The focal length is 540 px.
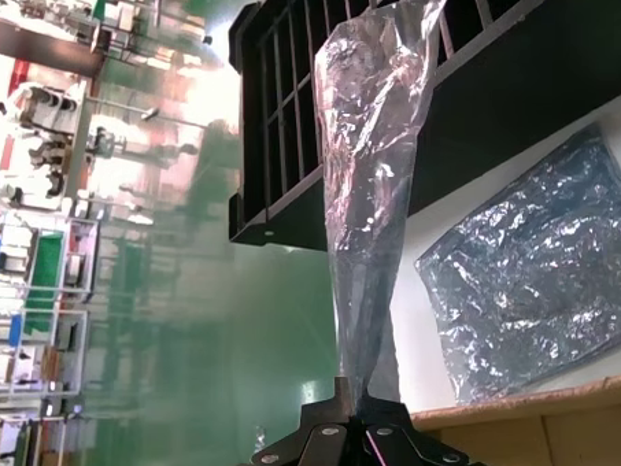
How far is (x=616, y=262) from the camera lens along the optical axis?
1.305ft

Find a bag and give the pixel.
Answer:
[369,145]

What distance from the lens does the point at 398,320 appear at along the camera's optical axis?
1.993ft

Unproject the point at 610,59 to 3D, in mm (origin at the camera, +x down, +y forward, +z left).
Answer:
(-126, 374, -219)

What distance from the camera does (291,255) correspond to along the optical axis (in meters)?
2.860

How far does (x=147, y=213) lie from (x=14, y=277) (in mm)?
1899

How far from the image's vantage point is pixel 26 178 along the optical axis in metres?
6.341

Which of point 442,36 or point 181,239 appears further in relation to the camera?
point 181,239

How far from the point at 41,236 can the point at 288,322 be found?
14.896ft

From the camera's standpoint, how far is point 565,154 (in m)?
0.446

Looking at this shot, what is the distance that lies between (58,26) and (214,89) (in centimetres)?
345.4

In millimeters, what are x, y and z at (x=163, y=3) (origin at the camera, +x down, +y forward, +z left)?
(-2581, 5926, 1648)

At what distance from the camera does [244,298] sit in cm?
329.3

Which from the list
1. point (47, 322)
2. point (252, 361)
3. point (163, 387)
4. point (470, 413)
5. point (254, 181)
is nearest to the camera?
point (470, 413)

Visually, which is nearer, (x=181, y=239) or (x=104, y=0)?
(x=181, y=239)

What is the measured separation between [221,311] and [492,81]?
3.289 meters

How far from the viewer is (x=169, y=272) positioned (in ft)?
15.142

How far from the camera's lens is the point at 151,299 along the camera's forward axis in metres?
4.905
